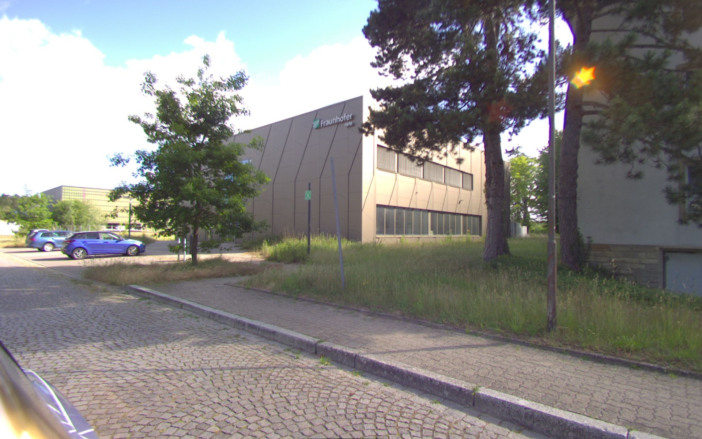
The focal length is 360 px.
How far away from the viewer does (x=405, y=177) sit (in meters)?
27.9

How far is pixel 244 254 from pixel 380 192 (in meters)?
9.78

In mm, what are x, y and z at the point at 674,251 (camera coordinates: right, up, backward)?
(12528, -1214, -13885)

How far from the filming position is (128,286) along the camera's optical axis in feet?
31.9

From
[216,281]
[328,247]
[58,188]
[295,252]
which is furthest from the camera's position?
[58,188]

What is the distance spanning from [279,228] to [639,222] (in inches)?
881

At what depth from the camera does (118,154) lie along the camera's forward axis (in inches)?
447

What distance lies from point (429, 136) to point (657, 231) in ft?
34.7

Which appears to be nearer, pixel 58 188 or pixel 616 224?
pixel 616 224

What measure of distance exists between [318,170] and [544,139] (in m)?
36.2

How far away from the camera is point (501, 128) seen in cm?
860

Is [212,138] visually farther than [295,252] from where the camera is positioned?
No

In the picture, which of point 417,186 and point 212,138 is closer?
point 212,138

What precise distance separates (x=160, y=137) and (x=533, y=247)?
76.3 ft

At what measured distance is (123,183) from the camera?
11790mm

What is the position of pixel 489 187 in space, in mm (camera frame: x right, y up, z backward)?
(5985, 1247, -15168)

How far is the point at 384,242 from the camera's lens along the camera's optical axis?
2536cm

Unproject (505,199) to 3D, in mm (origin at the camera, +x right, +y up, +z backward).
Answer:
(5721, 653, -13095)

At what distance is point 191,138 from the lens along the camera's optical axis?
13409mm

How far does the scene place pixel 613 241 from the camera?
48.4ft

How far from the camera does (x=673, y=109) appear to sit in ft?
23.4

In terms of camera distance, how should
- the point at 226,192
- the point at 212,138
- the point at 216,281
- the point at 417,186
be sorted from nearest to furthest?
1. the point at 216,281
2. the point at 212,138
3. the point at 226,192
4. the point at 417,186

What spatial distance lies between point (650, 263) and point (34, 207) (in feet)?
148
